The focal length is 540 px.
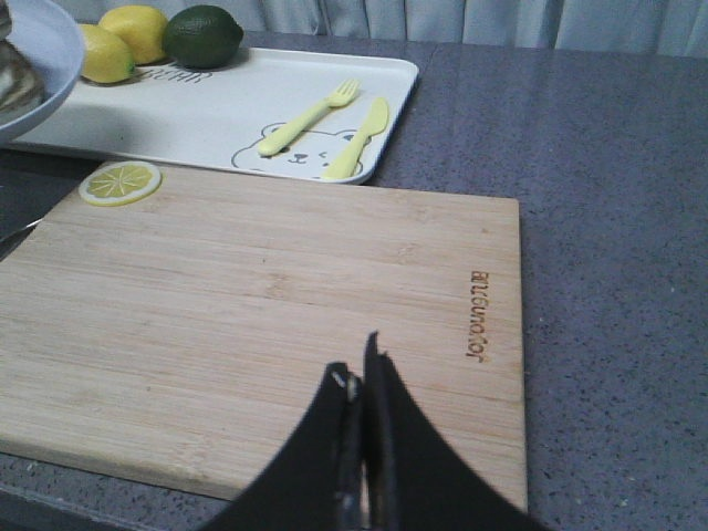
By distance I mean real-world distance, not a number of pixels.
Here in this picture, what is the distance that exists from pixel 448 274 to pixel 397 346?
0.065m

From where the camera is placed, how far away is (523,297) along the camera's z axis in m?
0.336

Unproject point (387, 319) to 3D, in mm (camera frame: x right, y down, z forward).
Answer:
(21, 37, 302)

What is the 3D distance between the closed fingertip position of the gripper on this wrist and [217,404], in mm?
165

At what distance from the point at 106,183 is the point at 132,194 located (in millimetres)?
27

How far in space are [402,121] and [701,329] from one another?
0.313m

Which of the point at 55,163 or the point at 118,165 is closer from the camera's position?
the point at 118,165

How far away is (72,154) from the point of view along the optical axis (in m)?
0.469

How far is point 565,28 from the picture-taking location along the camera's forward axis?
0.653 m

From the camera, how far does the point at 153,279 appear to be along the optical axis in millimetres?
332

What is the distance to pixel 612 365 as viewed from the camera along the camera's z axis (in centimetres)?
29.4

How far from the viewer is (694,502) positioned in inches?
9.31

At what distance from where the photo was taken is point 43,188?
442 mm

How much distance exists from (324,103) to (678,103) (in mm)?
351

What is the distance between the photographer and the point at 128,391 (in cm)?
26.9

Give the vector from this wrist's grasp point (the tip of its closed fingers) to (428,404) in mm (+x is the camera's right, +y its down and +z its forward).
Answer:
(34, 40, 143)

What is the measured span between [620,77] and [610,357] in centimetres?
41.6

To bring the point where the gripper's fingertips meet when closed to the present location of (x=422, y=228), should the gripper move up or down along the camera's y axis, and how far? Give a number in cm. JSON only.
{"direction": "up", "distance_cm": 4.8}

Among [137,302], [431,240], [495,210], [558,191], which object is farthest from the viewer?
[558,191]

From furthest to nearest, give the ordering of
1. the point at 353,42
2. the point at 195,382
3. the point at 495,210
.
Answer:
1. the point at 353,42
2. the point at 495,210
3. the point at 195,382

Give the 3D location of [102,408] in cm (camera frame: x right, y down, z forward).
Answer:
(-11.8, 7.4, 26.2)

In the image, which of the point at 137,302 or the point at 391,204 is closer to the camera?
the point at 137,302

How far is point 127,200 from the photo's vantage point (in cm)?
39.2

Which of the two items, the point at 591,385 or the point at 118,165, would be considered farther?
the point at 118,165

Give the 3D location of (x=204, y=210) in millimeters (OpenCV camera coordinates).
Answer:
(-104, -30, 386)

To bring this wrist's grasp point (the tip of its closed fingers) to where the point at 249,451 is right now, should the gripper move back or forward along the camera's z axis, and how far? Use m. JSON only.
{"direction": "forward", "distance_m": 0.126}

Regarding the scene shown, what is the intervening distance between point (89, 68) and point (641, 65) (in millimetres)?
605
